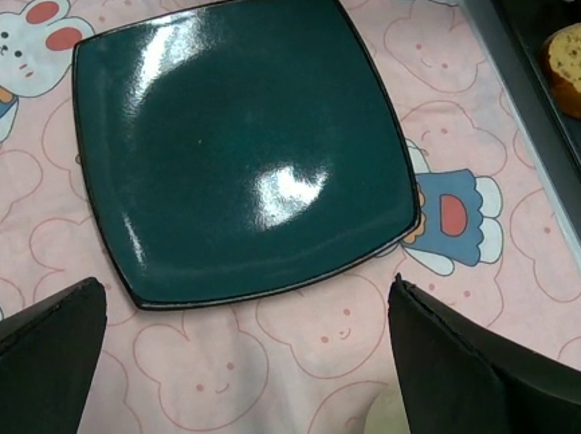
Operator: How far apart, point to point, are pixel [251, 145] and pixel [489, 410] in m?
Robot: Roughly 0.242 m.
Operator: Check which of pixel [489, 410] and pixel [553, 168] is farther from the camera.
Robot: Pixel [553, 168].
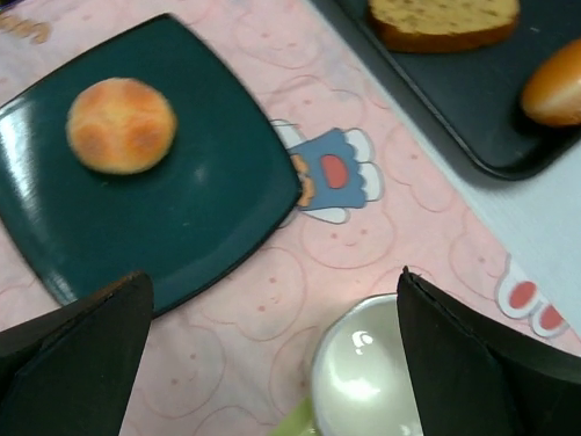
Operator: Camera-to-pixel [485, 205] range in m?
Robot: Roughly 0.328 m.
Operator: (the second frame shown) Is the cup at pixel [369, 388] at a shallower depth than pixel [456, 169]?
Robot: Yes.
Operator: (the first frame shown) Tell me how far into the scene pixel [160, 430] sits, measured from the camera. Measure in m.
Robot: Roughly 0.279 m.
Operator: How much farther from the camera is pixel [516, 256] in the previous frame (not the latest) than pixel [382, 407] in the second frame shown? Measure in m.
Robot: 0.114 m.
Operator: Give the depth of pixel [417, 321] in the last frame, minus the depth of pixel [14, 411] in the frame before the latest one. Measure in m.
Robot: 0.037 m.
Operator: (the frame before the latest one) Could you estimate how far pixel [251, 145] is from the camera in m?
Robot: Roughly 0.310 m.
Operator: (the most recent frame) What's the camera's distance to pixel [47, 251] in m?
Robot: Roughly 0.294 m.
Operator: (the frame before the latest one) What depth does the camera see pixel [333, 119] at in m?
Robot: Roughly 0.318 m.
